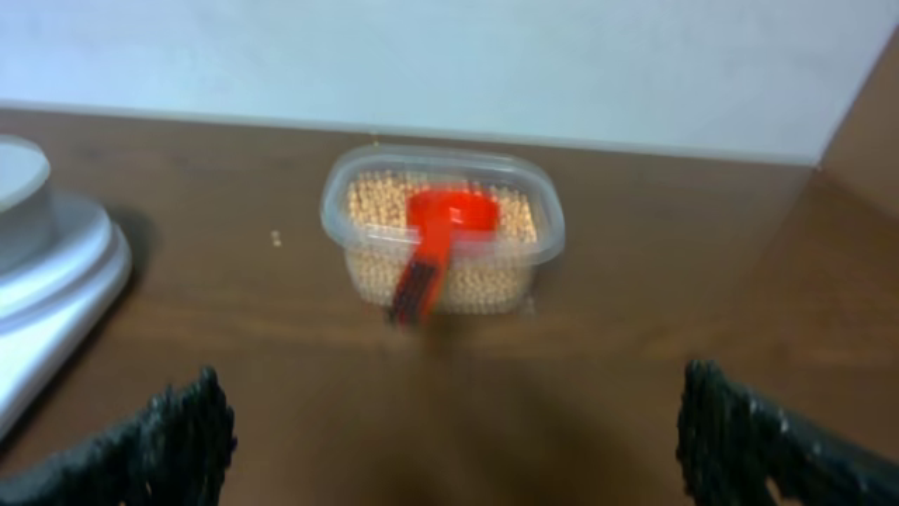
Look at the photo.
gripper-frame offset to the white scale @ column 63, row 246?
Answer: It's 250 mm left, 49 mm down and 195 mm forward in the gripper's frame.
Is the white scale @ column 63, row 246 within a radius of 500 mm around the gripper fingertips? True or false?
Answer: true
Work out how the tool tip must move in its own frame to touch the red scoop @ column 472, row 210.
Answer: The TCP reaches the red scoop @ column 472, row 210 after a tool-frame translation of 18 mm right, 34 mm down and 226 mm forward.
